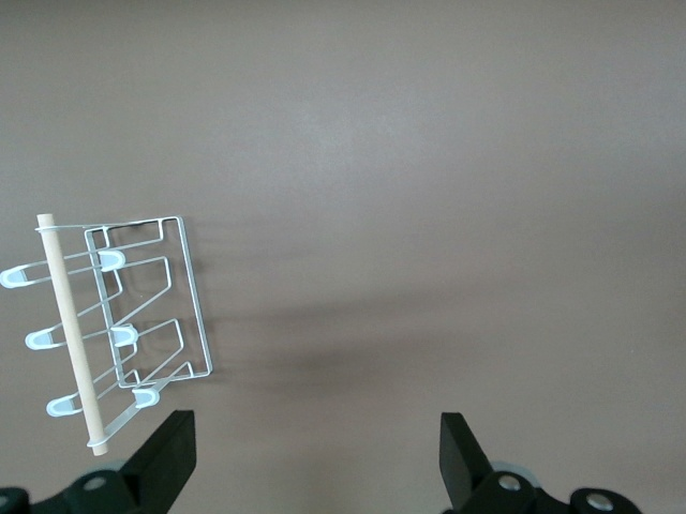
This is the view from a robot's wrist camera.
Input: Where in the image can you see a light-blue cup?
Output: I don't see any light-blue cup in this image.
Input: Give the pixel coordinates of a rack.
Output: [150, 310]
